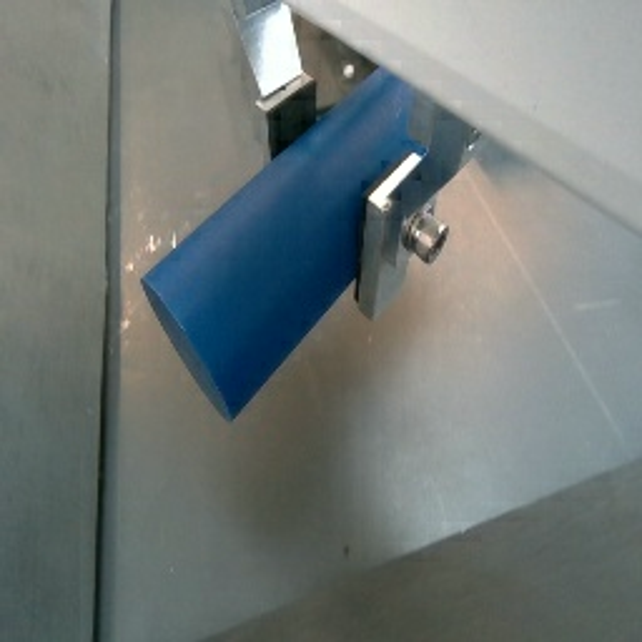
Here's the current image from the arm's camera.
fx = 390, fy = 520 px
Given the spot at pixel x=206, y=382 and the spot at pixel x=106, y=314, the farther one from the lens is the spot at pixel x=106, y=314.
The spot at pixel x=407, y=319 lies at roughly 228 millimeters from the camera.
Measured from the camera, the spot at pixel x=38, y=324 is 191 millimeters away.
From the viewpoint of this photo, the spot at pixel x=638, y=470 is 178 millimeters away.
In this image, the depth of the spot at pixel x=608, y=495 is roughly 167 millimeters.
